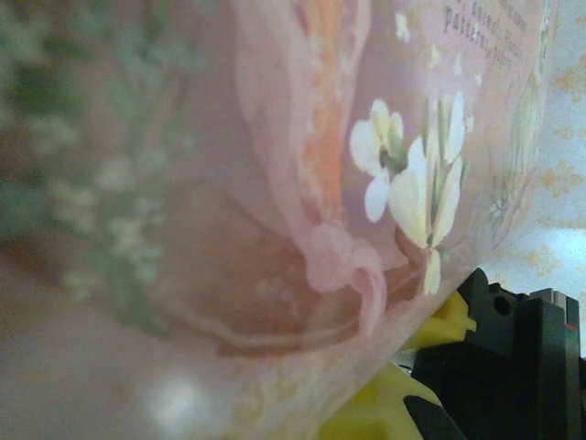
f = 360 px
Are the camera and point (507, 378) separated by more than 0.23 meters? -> nope
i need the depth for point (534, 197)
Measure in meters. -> 0.565 meters
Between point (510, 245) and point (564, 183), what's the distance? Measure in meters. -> 0.129 meters
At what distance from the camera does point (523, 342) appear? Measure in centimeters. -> 11.1 centimeters
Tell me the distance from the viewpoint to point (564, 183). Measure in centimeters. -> 53.3 centimeters
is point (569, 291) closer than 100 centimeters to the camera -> yep
